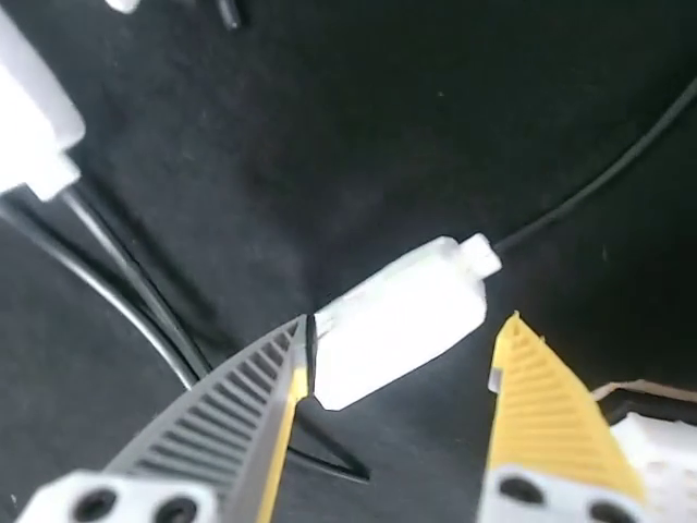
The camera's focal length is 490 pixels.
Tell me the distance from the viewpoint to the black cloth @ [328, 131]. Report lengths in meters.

0.124

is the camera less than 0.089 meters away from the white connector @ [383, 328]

No.

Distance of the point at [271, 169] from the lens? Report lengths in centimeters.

12.8

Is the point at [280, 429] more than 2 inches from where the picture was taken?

Yes.

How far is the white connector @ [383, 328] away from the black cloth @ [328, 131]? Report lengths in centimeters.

5.2

